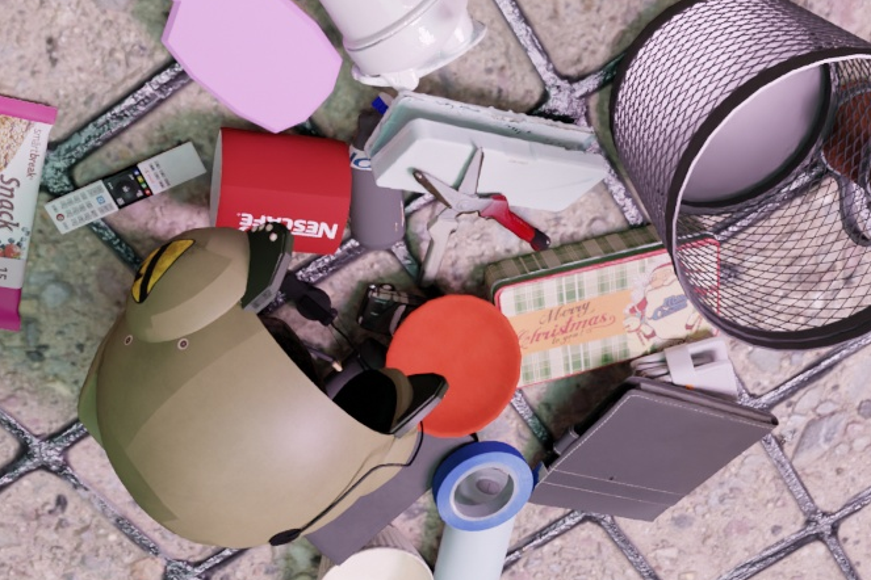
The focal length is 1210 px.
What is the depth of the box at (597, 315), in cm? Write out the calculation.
Edges: (520, 379), (712, 327)
Physical size: about 17.6 cm
Size in pixels = sqrt((712 - 520)^2 + (379 - 327)^2) = 199 px
Distance from the camera = focal length * physical size / size in pixels = 1210 * 17.6 / 199 = 107.0 cm
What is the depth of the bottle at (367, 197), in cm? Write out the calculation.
Edges: (375, 110), (375, 250)
Physical size: about 11.2 cm
Size in pixels = 250 - 110 = 140 px
Distance from the camera = focal length * physical size / size in pixels = 1210 * 11.2 / 140 = 96.8 cm
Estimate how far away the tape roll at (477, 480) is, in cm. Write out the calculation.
Edges: (433, 484), (534, 484)
Physical size: about 9.1 cm
Size in pixels = 534 - 433 = 101 px
Distance from the camera = focal length * physical size / size in pixels = 1210 * 9.1 / 101 = 109.0 cm
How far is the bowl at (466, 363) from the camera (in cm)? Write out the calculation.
Edges: (454, 294), (454, 437)
Physical size: about 12.1 cm
Size in pixels = 437 - 294 = 143 px
Distance from the camera = focal length * physical size / size in pixels = 1210 * 12.1 / 143 = 102.4 cm
